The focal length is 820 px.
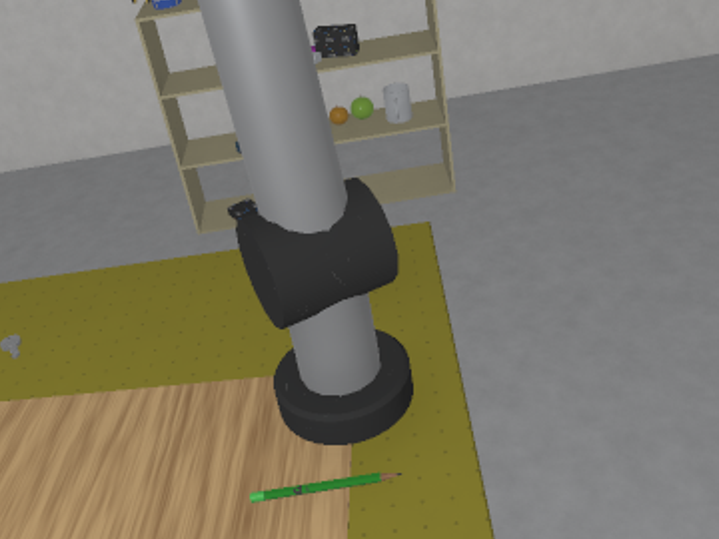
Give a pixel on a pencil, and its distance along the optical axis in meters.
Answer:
(320,486), 0.657 meters

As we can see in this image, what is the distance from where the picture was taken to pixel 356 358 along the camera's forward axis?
0.679 m

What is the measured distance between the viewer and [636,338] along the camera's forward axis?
2.041m

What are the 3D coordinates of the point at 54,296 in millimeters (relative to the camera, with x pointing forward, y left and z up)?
(952, 350, -30)

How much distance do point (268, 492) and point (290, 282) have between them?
17.4 centimetres

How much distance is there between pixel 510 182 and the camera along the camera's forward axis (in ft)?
9.004

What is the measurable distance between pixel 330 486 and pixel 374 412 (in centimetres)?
6.7

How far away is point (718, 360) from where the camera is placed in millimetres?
1940

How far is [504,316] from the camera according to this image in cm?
218.4

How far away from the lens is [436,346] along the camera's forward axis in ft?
2.566

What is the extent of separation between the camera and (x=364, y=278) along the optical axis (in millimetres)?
633

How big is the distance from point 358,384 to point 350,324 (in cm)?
6.1

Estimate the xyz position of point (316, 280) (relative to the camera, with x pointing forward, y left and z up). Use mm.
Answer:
(612, 32, -8)

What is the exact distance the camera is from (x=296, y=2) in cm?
55.8
